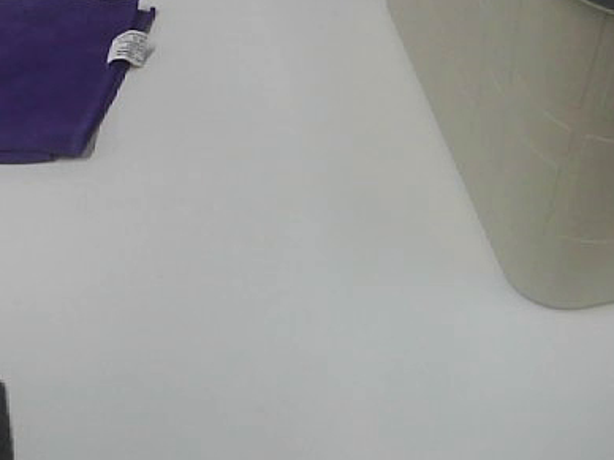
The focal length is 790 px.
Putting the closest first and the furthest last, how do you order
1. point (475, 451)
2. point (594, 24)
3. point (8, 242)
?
point (594, 24) < point (475, 451) < point (8, 242)

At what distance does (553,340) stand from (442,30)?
0.19 metres

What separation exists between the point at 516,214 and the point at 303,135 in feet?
0.57

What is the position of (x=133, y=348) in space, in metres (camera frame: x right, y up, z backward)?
(-0.091, -0.063, -0.422)

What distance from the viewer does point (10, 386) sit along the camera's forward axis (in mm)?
409

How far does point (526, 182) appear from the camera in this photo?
0.38m

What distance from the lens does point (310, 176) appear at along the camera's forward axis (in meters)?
0.50

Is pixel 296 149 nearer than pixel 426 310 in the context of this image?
No

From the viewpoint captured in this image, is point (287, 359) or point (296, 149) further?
point (296, 149)

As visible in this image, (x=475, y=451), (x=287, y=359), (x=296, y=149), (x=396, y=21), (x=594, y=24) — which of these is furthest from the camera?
(x=396, y=21)

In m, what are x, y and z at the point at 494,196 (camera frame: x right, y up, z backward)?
(0.102, 0.018, -0.429)

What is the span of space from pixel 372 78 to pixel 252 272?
0.19 m

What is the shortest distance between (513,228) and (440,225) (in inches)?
2.53

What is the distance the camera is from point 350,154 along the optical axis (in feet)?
1.67

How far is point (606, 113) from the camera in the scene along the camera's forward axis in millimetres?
311

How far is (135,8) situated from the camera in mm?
617

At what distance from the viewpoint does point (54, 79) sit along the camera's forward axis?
0.56 metres

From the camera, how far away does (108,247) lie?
1.532ft

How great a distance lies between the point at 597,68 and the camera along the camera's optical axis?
0.981 ft

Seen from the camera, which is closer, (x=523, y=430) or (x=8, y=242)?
(x=523, y=430)

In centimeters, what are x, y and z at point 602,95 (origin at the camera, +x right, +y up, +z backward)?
(11.5, 5.2, -30.6)

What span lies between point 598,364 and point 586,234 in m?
0.08

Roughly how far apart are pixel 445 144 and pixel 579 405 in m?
0.19
